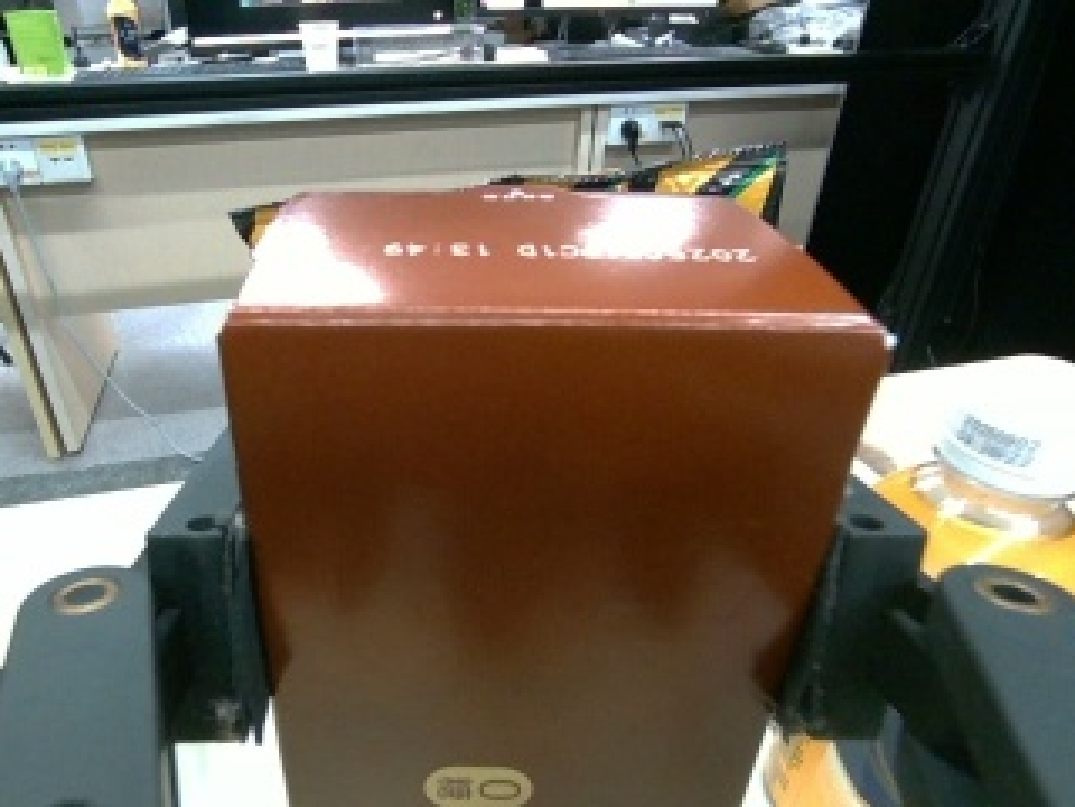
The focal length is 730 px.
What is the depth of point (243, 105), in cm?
90.1
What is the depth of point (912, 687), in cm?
7.0
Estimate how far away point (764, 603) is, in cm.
7.6
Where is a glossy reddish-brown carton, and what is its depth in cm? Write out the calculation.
Position in the image: (535, 506)
Endpoints: (246, 497), (838, 497)
Apparent size = 838 − 246 = 592 px
Real size ≈ 5.6 cm
Depth = focal length × real size ÷ apparent size = 730 × 5.6 ÷ 592 = 6.9 cm
